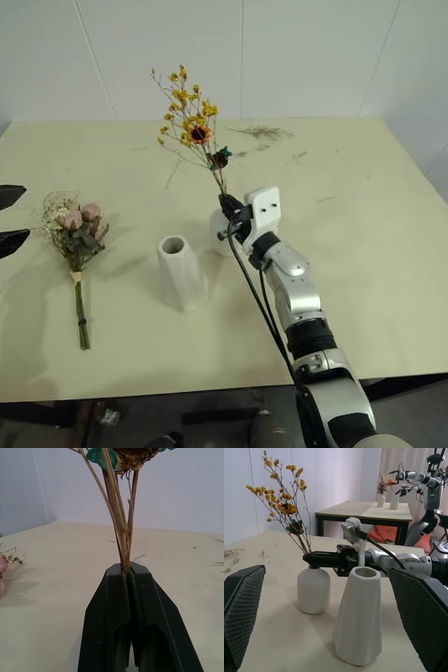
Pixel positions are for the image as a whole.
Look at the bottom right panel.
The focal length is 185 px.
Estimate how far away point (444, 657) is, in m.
0.06
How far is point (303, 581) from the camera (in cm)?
36.7
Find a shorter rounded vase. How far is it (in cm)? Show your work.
Position in the image: (313, 589)
Endpoints: (313, 568), (313, 613)
Span in pixels = 613 − 568 = 45 px
Actual span ≈ 9.2 cm
Distance = focal length × actual span ÷ span in pixels = 185 × 9.2 ÷ 45 = 37.8 cm
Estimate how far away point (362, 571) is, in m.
0.26
